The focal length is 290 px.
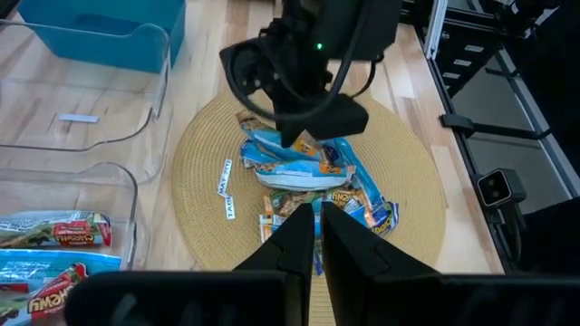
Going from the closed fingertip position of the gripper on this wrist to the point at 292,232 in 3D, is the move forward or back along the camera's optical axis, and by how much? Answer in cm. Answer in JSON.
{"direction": "back", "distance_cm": 3.1}

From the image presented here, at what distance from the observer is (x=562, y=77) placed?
1.829m

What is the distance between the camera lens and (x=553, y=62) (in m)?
1.903

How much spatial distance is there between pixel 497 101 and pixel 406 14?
180.5cm

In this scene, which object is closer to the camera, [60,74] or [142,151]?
[142,151]

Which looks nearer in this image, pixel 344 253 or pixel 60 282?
pixel 344 253

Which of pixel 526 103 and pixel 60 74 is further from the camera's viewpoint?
pixel 526 103

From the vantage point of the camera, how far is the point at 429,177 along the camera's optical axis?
43.9cm

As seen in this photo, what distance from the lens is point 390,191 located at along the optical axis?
41.3cm

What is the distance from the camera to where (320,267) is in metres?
0.335

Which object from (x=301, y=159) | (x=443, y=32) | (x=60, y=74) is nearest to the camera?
(x=301, y=159)

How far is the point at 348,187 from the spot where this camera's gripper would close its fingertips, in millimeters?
272

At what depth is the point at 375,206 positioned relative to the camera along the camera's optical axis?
0.373 metres

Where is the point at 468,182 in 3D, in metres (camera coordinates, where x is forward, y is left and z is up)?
(0.452, -0.274, -0.025)

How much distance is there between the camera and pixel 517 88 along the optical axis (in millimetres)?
2115

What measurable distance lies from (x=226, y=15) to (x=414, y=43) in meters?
0.391

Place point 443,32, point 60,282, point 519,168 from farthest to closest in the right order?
point 519,168 > point 443,32 > point 60,282

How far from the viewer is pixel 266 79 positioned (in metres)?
0.274

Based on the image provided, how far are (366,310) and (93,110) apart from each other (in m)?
0.446

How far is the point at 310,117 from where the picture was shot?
0.249 meters

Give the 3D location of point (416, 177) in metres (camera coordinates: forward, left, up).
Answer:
(0.435, -0.185, -0.016)

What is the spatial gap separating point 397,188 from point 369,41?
253 millimetres

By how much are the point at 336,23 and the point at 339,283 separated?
18.7 centimetres

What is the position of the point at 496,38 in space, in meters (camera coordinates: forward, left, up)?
(0.680, -0.478, 0.299)

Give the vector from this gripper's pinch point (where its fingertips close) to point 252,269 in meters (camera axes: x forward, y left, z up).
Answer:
(-0.051, 0.018, -0.002)

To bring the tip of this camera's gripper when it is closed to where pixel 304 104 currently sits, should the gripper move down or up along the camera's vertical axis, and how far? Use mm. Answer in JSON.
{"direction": "up", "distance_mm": 76}

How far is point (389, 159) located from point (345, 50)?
0.256m
